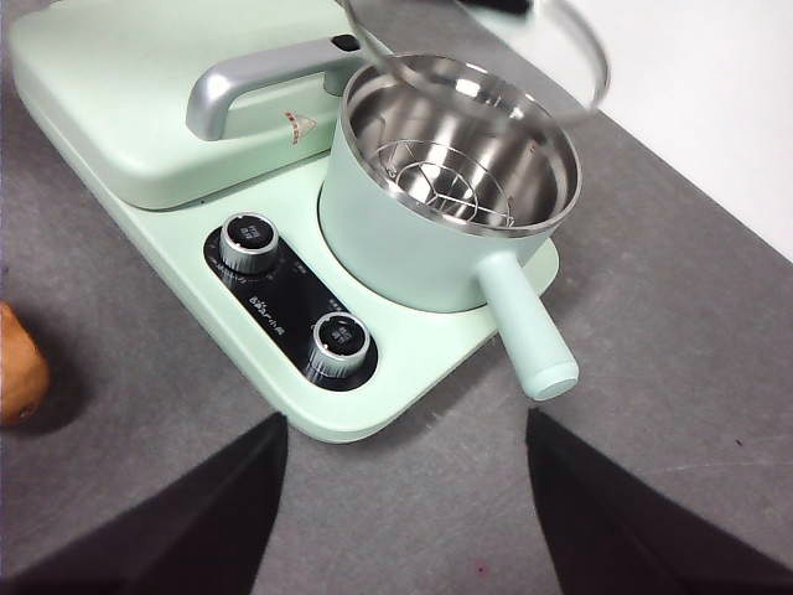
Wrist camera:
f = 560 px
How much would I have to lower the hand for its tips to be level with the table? ~22.9 centimeters
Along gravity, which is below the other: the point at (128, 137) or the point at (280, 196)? the point at (280, 196)
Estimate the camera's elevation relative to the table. ~34.0 centimeters
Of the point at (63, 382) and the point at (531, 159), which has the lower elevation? the point at (63, 382)
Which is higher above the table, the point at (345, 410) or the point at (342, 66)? the point at (342, 66)
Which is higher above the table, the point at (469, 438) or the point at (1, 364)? the point at (1, 364)
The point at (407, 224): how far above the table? ~12.2 centimeters
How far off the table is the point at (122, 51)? ~8.8 centimeters
